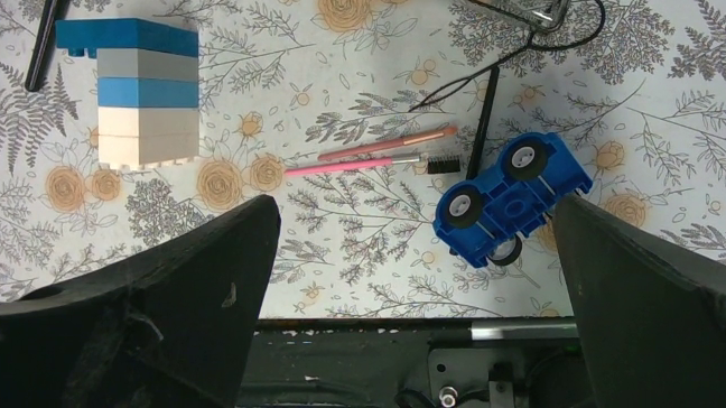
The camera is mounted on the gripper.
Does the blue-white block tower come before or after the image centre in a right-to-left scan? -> After
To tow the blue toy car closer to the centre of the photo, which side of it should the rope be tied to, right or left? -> Left
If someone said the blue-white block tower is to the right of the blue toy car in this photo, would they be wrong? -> Yes
